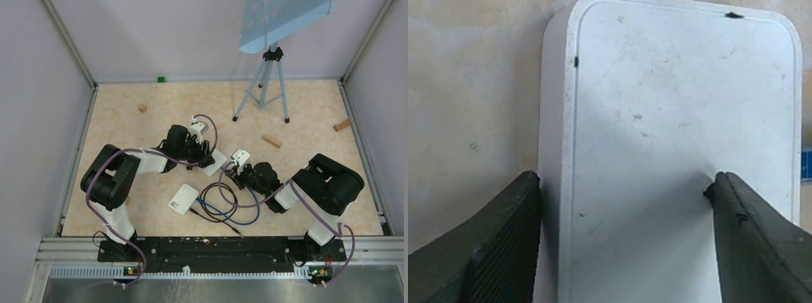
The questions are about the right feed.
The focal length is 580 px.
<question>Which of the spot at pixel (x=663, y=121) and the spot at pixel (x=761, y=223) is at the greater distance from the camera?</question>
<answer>the spot at pixel (x=663, y=121)</answer>
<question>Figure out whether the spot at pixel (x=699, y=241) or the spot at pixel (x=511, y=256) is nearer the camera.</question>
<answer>the spot at pixel (x=511, y=256)</answer>
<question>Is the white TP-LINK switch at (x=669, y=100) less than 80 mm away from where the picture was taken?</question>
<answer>no</answer>
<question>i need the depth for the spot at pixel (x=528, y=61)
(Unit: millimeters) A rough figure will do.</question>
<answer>155 mm</answer>
